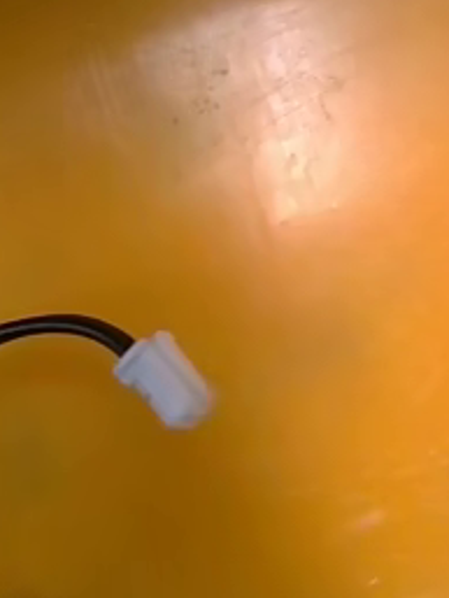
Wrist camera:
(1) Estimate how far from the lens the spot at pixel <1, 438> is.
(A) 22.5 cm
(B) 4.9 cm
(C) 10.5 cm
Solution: C
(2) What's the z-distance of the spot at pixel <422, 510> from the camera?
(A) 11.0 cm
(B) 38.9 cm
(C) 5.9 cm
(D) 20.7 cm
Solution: A
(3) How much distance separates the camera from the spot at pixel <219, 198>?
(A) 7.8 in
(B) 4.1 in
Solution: B
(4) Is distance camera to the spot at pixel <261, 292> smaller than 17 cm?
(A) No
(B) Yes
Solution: B
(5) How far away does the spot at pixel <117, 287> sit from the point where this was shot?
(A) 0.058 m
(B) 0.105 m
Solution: B
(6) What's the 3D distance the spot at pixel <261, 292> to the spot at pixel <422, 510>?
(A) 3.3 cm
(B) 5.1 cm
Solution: A
